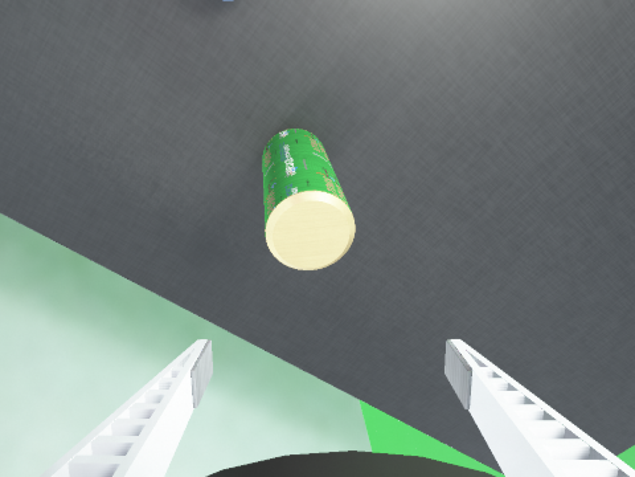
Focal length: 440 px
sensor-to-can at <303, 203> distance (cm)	24.2
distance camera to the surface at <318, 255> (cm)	26.0
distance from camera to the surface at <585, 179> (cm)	41.4
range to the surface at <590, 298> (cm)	49.1
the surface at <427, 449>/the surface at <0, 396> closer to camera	surface at <0, 396>
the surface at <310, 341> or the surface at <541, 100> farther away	surface at <310, 341>
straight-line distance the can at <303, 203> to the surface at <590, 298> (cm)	40.4
